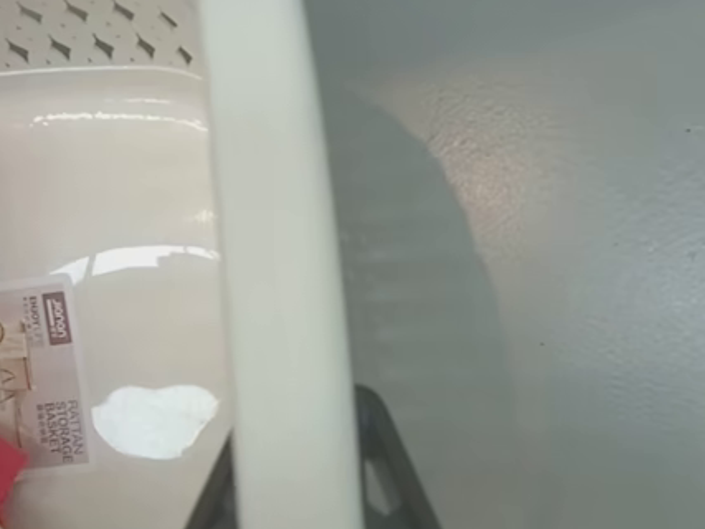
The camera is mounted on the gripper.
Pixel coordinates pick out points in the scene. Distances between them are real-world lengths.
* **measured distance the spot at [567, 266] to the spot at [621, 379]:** 3.8 cm
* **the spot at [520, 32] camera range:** 26.4 cm
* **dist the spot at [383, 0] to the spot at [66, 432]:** 16.3 cm
